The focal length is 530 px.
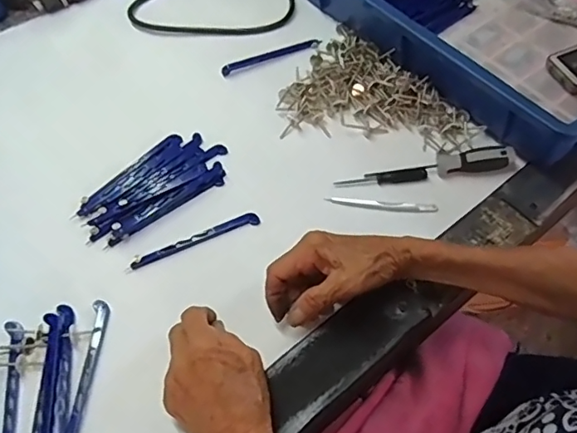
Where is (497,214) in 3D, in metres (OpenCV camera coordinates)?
(0.204, -0.002, 0.494)

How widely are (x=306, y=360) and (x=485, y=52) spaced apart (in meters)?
0.418

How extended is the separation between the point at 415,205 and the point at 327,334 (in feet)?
0.519

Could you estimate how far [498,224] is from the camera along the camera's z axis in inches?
19.22

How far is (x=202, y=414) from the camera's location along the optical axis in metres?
0.374

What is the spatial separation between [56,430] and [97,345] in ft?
0.226

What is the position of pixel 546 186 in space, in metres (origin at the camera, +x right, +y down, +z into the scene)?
(0.259, -0.030, 0.502)

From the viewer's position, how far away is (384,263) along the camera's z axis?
0.411 m

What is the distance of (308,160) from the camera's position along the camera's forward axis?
55.2 centimetres

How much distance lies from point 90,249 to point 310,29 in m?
0.376

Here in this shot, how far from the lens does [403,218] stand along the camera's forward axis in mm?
501

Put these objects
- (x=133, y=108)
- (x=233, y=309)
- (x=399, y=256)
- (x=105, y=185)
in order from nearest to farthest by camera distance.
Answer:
(x=399, y=256) → (x=233, y=309) → (x=105, y=185) → (x=133, y=108)

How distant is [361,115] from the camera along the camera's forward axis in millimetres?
575

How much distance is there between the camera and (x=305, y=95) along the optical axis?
0.593 m

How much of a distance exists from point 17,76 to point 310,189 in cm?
39.4

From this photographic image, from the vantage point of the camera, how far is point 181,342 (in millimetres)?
402

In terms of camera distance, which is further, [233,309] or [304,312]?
[233,309]

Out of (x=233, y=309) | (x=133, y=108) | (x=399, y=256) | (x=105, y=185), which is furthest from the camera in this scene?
(x=133, y=108)

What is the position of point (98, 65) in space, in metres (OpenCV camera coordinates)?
(-0.224, -0.181, 0.671)

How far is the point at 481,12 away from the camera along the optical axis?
648 millimetres

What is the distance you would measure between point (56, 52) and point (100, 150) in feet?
0.548

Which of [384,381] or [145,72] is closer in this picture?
[384,381]

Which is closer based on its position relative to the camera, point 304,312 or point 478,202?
point 304,312
